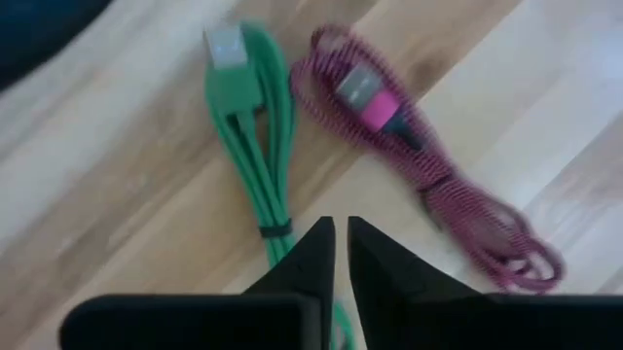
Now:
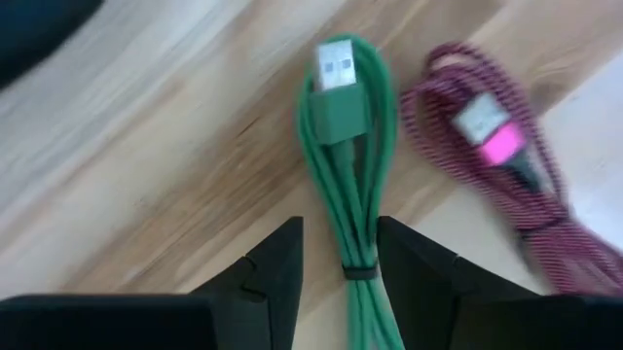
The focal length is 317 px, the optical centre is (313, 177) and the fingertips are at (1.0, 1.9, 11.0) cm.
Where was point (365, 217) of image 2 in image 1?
[274, 182]
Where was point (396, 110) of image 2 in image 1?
[290, 85]
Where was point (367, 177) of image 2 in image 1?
[272, 144]
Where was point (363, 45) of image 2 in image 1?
[253, 30]
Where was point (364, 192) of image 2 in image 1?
[271, 159]
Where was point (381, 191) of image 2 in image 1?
[285, 156]
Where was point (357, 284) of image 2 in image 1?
[272, 241]
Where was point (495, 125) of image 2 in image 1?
[372, 95]
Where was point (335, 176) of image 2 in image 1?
[243, 145]
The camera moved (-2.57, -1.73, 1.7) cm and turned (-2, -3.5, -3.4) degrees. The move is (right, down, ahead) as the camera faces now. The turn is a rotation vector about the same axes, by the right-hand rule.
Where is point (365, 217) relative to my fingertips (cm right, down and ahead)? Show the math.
Same point in image 1: (274, 182)
Lens distortion: small
Corrected for the turn = (274, 182) rotated by (2, 3.5, 3.4) degrees = (294, 169)
Shift in x = 294 - 365 = -71 px
Pixels from centre = 294 - 313 = -19 px
Depth = (focal length * move right - pixels from centre * move ahead) / shift = (317 * (-2.57) - (-19) * 1.7) / (-71) = (-814.69 - (-32.3)) / (-71) = -782.39 / (-71) = 11.0 cm
Right of the camera = (x - centre x) * depth / focal length = (365 - 313) * 11.0 / 317 = 1.8 cm
Down from the camera = (y - centre y) * depth / focal length = (217 - 177) * 11.0 / 317 = 1.4 cm
From the fingertips = (right, down, depth) - fingertips = (1.8, 1.4, 11.0) - (1.0, 1.9, 11.0) = (0.8, -0.5, 0.0) cm
If I closed now, would that point be between the fingertips? yes
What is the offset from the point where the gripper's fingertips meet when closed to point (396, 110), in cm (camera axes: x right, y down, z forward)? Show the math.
Same point in image 1: (290, 85)
Lens distortion: small
Corrected for the turn = (290, 85) rotated by (2, 3.5, 3.4) degrees = (315, 72)
Shift in x = 315 - 396 = -81 px
Pixels from centre = 315 - 313 = 2 px
Depth = (focal length * move right - pixels from centre * move ahead) / shift = (317 * (-2.57) - 2 * 1.7) / (-81) = (-814.69 - 3.4) / (-81) = -818.09 / (-81) = 10.1 cm
Right of the camera = (x - centre x) * depth / focal length = (396 - 313) * 10.1 / 317 = 2.6 cm
Down from the camera = (y - centre y) * depth / focal length = (110 - 177) * 10.1 / 317 = -2.1 cm
From the fingertips = (right, down, depth) - fingertips = (2.6, -2.1, 10.1) - (1.0, 1.9, 11.0) = (1.6, -4.0, -0.9) cm
If I closed now, would that point be between the fingertips? no
